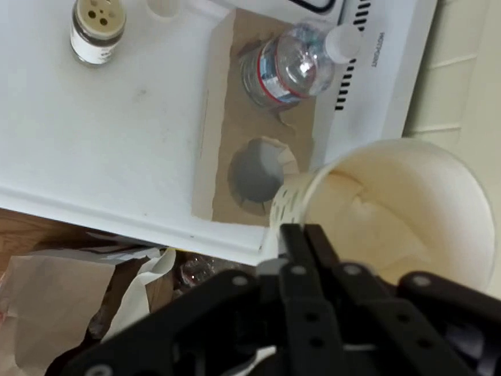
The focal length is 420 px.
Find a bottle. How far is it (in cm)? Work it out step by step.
Position in the image: (286, 69)
Edge pixels: (285, 31), (321, 92)
Span in the image = sqrt((321 - 285)^2 + (92 - 31)^2) = 71 px
True span ≈ 6.1 cm
Distance from the camera = focal length * true span / span in the image = 420 * 6.1 / 71 = 36.1 cm
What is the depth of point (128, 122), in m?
0.467
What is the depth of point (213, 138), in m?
0.441
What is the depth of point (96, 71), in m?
0.451
